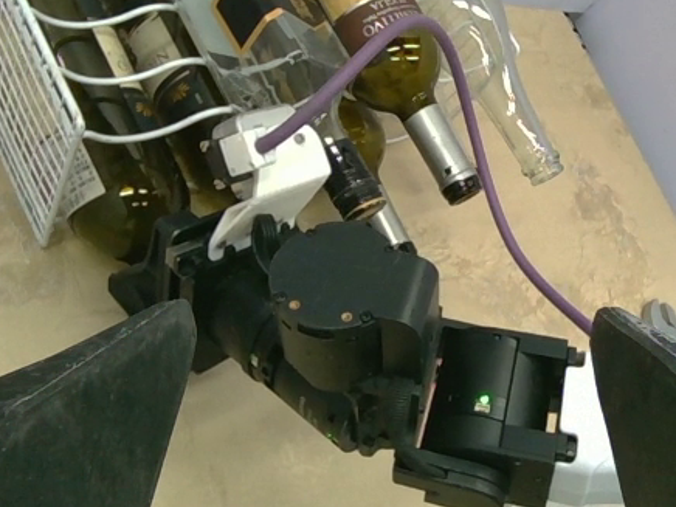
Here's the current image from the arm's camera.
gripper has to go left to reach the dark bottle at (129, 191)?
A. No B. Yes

B

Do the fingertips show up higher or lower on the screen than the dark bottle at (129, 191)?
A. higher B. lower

B

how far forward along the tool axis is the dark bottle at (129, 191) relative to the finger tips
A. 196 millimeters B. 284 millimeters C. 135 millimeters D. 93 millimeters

A

